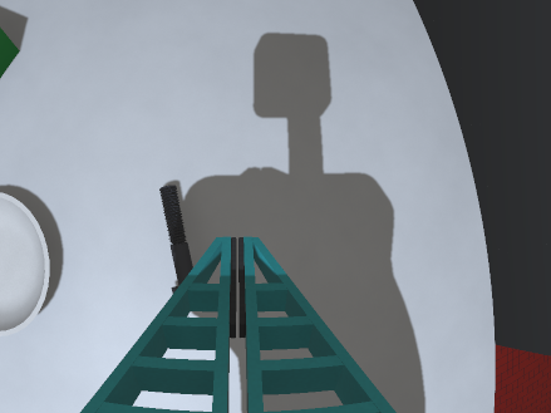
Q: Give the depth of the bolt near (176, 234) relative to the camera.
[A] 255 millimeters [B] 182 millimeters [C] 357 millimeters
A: [B] 182 millimeters
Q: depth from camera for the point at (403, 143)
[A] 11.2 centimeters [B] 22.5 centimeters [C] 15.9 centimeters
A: [B] 22.5 centimeters
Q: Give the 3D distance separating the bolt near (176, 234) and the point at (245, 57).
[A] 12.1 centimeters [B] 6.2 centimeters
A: [A] 12.1 centimeters
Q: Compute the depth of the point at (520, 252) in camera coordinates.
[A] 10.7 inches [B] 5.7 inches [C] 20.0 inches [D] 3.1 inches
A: [C] 20.0 inches
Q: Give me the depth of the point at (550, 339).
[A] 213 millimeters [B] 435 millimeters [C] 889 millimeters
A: [B] 435 millimeters
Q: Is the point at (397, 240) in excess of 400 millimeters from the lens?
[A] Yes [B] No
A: [B] No
